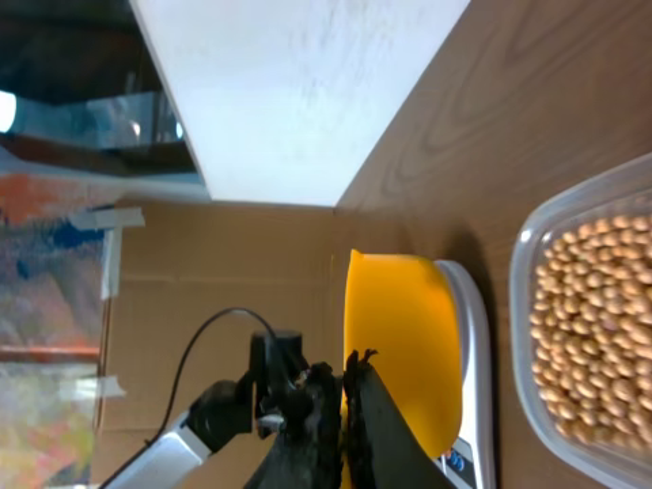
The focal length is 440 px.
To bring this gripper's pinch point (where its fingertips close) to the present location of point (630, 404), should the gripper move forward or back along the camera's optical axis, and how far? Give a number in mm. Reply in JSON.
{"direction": "forward", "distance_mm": 73}

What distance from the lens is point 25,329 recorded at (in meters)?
1.110

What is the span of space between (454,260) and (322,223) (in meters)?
0.807

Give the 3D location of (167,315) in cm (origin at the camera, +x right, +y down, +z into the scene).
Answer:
(-41.6, 18.7, 115.9)

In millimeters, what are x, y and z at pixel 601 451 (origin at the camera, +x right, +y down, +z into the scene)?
(110, 83, 174)

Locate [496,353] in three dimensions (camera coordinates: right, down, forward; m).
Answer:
(0.146, 0.094, 0.376)

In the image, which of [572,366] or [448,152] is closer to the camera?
[572,366]

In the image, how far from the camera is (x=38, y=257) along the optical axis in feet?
3.742

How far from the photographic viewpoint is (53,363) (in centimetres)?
110.6

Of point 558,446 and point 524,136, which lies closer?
point 558,446

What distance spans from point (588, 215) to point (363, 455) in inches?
6.83

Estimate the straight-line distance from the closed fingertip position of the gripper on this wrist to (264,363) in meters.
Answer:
0.493

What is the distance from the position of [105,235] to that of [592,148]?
117.2cm

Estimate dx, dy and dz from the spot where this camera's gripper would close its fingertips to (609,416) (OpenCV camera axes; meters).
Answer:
(0.113, 0.034, 0.080)

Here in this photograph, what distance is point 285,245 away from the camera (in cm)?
123.3

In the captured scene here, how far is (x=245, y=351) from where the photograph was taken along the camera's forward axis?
1.172m

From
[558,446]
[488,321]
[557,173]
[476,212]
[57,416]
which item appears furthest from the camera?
[57,416]

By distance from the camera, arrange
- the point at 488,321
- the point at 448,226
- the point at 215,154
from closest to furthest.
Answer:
the point at 488,321 < the point at 448,226 < the point at 215,154

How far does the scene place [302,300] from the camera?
1.214 meters

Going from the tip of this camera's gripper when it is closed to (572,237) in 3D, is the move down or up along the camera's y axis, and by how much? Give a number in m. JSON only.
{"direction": "up", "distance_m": 0.038}

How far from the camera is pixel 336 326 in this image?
1185 millimetres

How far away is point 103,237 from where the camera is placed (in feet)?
3.836

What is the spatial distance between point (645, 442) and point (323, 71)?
0.546 m

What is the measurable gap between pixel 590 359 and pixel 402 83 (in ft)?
1.694

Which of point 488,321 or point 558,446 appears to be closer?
point 558,446

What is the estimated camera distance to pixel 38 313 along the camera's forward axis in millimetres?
1120

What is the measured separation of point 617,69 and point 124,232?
1166mm
